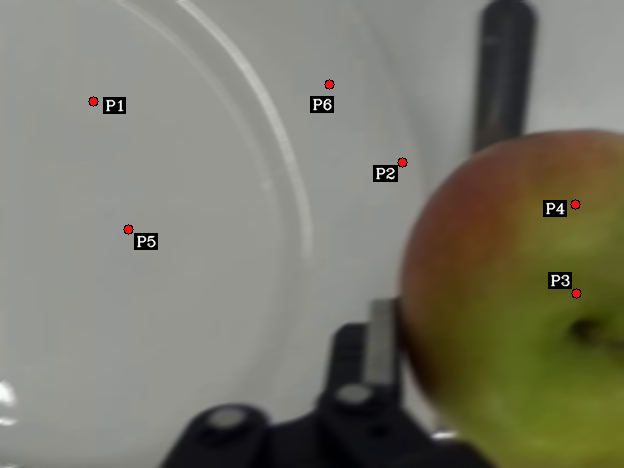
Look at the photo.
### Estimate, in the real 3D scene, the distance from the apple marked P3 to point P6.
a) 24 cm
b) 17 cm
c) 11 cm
c) 11 cm

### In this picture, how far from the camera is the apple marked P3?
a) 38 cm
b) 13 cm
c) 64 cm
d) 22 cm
b) 13 cm

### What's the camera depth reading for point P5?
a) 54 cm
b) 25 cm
b) 25 cm

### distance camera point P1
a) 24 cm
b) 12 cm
a) 24 cm

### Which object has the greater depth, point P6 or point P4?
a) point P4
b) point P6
b) point P6

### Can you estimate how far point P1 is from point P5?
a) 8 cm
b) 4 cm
b) 4 cm

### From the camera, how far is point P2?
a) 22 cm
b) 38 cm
a) 22 cm

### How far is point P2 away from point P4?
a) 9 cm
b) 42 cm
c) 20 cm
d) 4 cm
a) 9 cm

